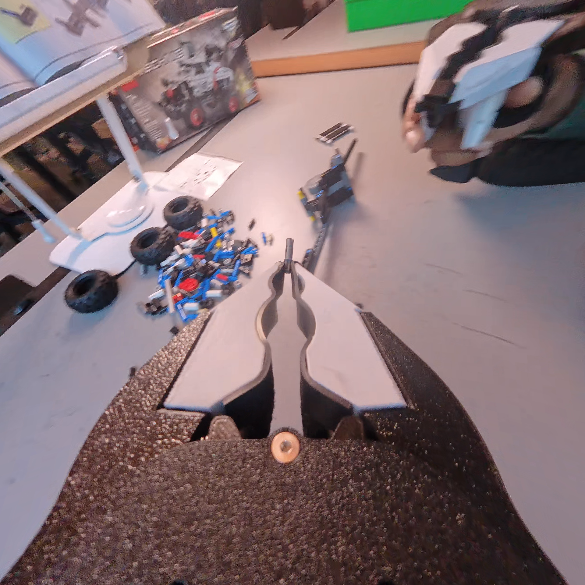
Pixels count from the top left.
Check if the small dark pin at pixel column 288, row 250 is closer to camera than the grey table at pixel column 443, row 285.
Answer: yes
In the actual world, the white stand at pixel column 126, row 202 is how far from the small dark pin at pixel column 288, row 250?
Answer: Estimated: 0.380 m.
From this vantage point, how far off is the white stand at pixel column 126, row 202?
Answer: Roughly 0.401 m from the viewpoint.
